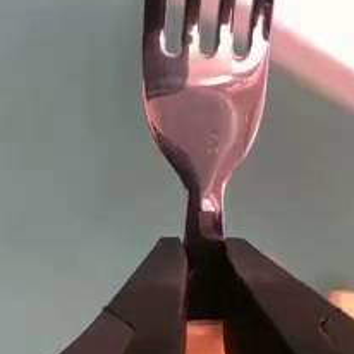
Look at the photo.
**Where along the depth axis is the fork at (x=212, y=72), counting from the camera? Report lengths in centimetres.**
About 10.3 centimetres.

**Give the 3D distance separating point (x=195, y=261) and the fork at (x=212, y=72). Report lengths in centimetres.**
About 3.5 centimetres.

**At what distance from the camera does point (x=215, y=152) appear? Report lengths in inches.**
About 4.1 inches.

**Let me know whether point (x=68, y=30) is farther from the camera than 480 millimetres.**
No.

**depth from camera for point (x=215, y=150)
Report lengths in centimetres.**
About 10.3 centimetres.

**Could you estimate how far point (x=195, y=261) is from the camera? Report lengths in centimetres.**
About 10.2 centimetres.

